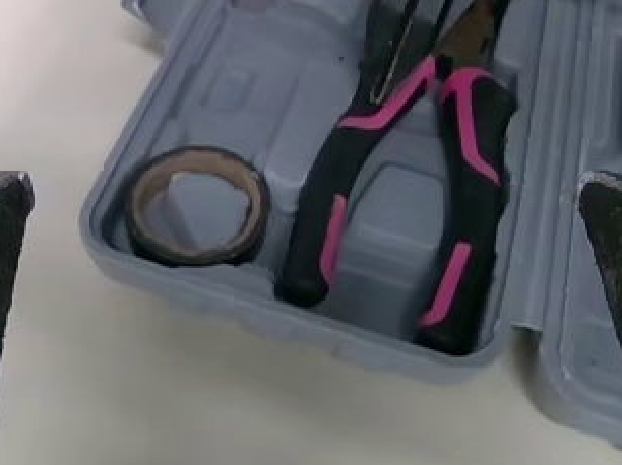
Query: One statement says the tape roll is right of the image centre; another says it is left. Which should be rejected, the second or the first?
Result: The first.
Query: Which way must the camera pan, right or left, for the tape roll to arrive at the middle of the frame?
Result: Left.
